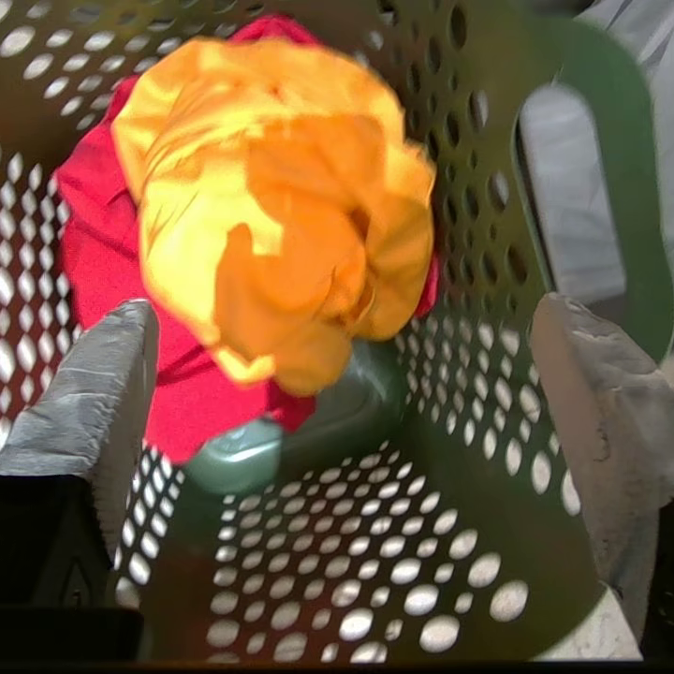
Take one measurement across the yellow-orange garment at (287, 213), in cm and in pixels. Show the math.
Physical size: about 23.0 cm
Edges: (165, 59), (386, 338)
Size in the image = sqrt((386 - 165)^2 + (338 - 59)^2) = 356 px
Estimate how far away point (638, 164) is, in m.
0.212
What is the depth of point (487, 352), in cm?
37.1
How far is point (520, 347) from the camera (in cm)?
32.3
